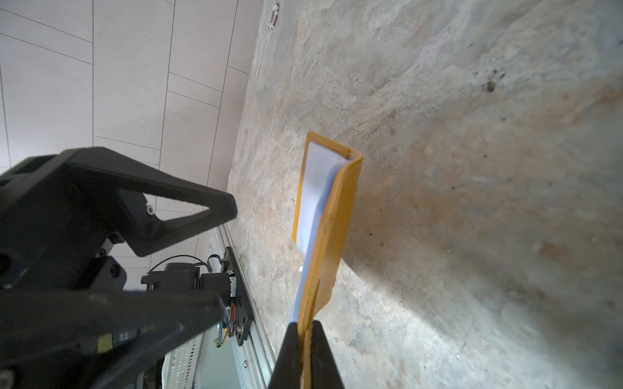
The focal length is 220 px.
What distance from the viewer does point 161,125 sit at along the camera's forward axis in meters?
0.561

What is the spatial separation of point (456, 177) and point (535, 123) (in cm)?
3.9

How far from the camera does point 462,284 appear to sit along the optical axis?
0.406 feet

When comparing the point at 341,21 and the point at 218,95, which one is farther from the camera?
the point at 218,95

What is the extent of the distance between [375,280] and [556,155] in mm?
122

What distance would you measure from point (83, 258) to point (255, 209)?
0.300 m

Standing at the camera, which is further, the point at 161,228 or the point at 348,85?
the point at 348,85

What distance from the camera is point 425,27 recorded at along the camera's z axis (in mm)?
157

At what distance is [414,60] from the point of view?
162 millimetres

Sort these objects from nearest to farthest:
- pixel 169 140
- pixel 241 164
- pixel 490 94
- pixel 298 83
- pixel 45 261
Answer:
pixel 45 261
pixel 490 94
pixel 298 83
pixel 241 164
pixel 169 140

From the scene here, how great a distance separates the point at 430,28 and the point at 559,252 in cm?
14.9

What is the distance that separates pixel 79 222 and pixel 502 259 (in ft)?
0.743

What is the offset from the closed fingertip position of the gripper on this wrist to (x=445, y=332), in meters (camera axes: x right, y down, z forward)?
(0.085, 0.019, 0.034)

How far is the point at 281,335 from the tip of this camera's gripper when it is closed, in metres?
0.222

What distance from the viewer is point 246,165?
19.45 inches

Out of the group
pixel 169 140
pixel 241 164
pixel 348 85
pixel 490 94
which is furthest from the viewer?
pixel 169 140

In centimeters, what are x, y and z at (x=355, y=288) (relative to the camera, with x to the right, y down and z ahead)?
(4.7, 6.8, 19.1)

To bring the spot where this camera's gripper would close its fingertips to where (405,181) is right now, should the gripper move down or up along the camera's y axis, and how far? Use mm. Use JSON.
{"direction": "up", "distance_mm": 67}

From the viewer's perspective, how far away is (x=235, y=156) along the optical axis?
1.914ft

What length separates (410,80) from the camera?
0.163 metres

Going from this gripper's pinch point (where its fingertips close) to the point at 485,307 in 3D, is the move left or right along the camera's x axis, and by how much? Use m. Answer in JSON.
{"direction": "right", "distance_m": 0.096}

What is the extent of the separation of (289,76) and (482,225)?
324 millimetres

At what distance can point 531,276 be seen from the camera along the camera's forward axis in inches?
3.99

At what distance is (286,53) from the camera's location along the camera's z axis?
363 mm

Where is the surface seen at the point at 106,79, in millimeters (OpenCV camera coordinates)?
(-430, -260, 480)

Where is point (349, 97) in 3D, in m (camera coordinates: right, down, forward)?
(0.048, -0.102, 0.220)

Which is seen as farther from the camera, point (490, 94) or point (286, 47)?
point (286, 47)
